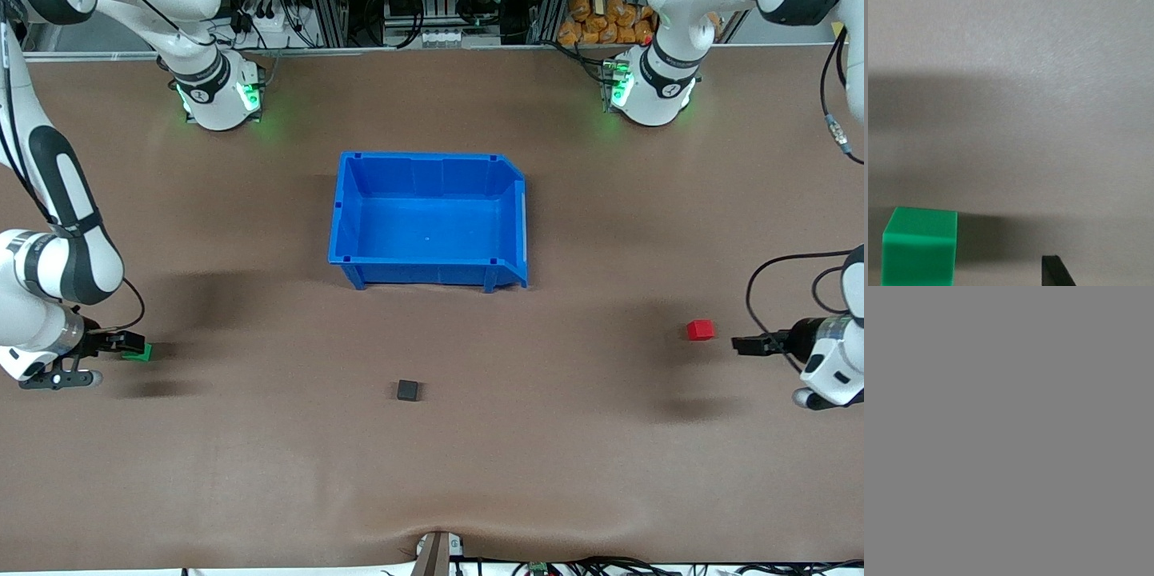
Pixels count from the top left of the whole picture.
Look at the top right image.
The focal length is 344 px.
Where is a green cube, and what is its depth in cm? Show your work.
Position in the image: (919, 255)
Edges: (881, 252), (956, 257)
Apparent span = sqrt((956 - 881)^2 + (257 - 252)^2) = 75 px
Real span ≈ 3.5 cm
Distance = focal length * real span / apparent span = 344 * 3.5 / 75 = 16.1 cm
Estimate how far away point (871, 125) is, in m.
0.179
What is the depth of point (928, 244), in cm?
15.8
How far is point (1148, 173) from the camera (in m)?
0.185
